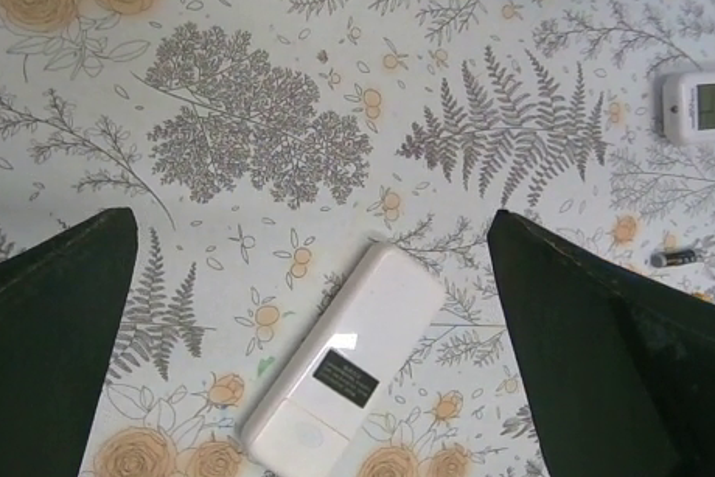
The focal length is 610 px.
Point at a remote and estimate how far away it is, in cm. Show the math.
Position in the image: (308, 418)
Endpoints: (271, 469), (417, 262)
Size in pixels = √((417 - 271)² + (469 - 262)²) = 253 px
Actual size ≈ 13.2 cm
Depth = focal length · actual size / size in pixels = 610 · 13.2 / 253 = 31.8 cm
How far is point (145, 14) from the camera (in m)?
0.299
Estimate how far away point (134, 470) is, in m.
0.304
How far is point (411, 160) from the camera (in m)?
0.354
